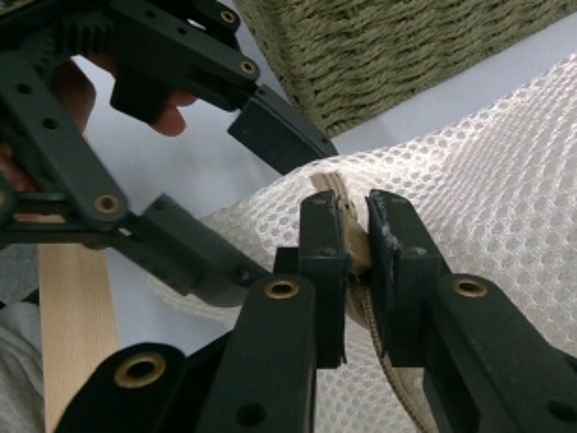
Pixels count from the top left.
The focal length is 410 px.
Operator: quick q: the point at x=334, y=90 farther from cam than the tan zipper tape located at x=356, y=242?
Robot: yes
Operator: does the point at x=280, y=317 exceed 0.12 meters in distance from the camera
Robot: no
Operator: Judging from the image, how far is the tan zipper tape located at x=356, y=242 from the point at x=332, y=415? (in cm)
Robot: around 9.3 centimeters
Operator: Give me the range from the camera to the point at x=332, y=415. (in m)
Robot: around 0.157 meters
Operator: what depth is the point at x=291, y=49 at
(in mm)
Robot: around 179 millimeters
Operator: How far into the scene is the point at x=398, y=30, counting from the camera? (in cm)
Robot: around 18.9 centimeters
